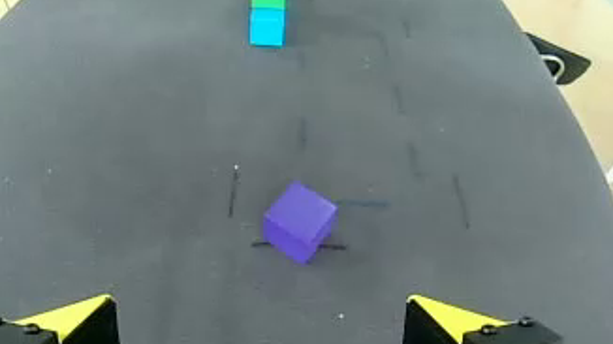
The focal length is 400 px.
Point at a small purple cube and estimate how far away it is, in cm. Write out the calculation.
Location: (298, 218)
Edges: (278, 249), (318, 194)
Size in the image = sqrt((318 - 278)^2 + (249 - 194)^2) = 68 px
Real size: about 3.9 cm
Distance from the camera = focal length * real size / size in the image = 400 * 3.9 / 68 = 22.9 cm
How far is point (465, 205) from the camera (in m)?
0.26
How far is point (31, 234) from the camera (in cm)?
23.1
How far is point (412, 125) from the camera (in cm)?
30.3
